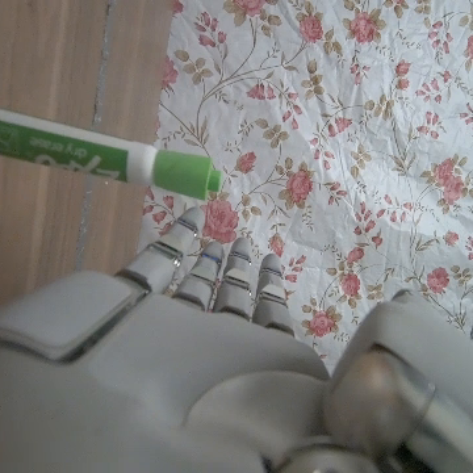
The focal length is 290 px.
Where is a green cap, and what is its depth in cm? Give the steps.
Pixel: (185, 175)
Edges: (154, 168), (220, 181)
Span in the image = √((220 − 154)² + (181 − 168)²) = 67 px
Real span ≈ 2.8 cm
Depth = focal length × real span / span in the image = 290 × 2.8 / 67 = 12.1 cm
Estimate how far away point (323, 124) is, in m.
0.603
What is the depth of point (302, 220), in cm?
61.7
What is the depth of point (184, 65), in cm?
53.4
